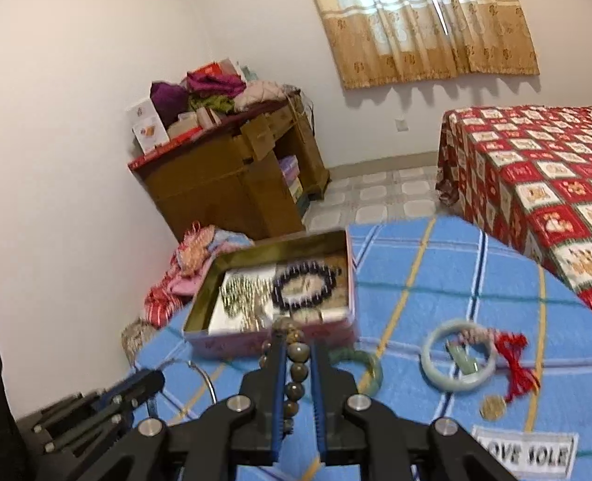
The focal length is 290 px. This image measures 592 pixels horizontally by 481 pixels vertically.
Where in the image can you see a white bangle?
[433,368]

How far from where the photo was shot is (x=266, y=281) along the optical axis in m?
0.397

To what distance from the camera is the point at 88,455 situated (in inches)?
3.20

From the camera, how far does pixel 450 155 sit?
114.1 centimetres

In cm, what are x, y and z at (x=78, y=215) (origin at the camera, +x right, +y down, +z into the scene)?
(-90.6, -13.7, 94.6)

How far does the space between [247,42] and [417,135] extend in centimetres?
145.5

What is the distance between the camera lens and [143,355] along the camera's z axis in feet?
1.154

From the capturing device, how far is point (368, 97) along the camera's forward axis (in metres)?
1.856

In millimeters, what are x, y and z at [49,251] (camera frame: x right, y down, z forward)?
(-943, 4, 800)

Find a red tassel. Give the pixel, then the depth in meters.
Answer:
[517,363], 0.172 meters

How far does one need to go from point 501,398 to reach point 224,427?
22.7cm

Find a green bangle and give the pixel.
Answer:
[372,368]

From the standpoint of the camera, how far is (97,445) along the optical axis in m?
0.091

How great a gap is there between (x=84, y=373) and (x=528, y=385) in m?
1.313

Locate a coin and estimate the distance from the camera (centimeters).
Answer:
(494,407), 15.9 centimeters

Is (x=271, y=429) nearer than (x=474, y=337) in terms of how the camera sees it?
Yes

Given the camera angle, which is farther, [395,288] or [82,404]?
[395,288]

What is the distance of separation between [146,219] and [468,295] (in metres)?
1.409

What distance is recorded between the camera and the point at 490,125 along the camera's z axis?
0.732 m

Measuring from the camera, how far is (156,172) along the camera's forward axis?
124.4cm

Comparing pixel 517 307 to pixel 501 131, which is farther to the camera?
pixel 501 131

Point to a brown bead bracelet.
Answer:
(297, 370)
